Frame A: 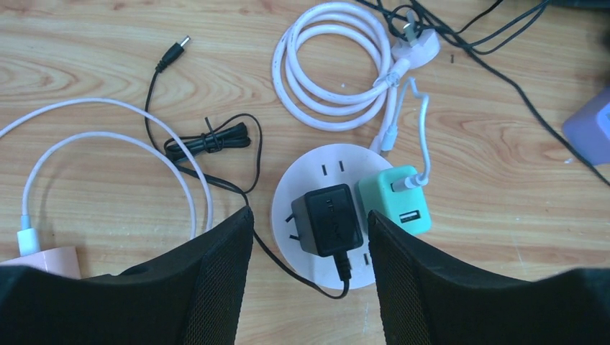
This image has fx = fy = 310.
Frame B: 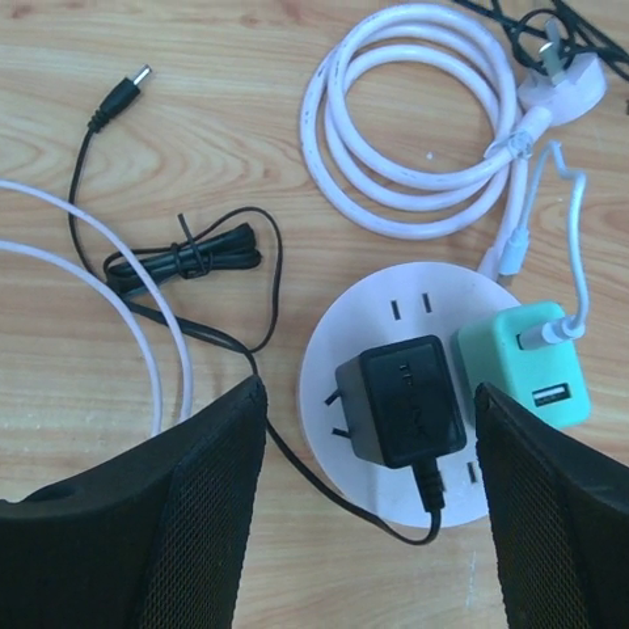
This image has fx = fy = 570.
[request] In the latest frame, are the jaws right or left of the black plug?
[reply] right
